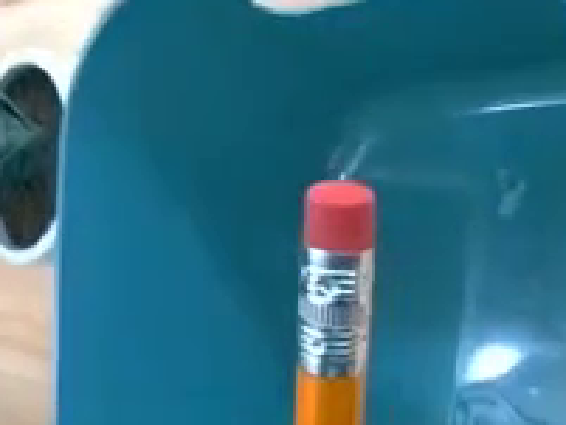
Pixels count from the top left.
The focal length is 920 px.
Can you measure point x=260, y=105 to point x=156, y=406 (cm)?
11.6
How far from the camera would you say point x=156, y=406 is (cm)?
32.6
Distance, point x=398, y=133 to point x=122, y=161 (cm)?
10.9
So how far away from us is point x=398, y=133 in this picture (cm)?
36.0
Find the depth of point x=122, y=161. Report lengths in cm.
31.9
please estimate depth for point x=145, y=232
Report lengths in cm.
32.6
